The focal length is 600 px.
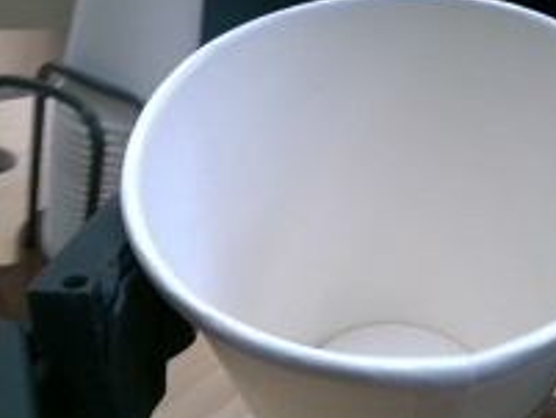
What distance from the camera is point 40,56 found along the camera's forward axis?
207.2 centimetres

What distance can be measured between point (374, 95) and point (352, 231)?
0.035 m

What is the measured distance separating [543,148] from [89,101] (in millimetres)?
252

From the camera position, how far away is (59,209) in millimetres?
339

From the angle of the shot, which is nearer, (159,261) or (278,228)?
(159,261)

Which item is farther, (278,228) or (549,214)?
(278,228)

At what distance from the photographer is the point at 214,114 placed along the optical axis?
99mm

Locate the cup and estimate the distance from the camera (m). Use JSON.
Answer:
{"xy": [396, 222], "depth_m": 0.138}

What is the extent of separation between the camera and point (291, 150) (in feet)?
0.391

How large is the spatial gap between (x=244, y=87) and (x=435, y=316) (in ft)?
0.269

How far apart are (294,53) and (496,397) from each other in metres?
0.069

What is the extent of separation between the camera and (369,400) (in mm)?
61

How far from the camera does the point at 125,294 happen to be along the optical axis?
0.251ft

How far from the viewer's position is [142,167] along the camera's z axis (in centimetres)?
8.4

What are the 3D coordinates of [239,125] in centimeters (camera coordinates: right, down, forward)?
(-0.6, -1.4, 10.5)

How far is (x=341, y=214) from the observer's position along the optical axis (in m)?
0.136

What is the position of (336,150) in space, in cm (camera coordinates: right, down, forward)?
(1.2, -1.2, 12.6)

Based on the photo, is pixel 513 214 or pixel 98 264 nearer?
pixel 98 264
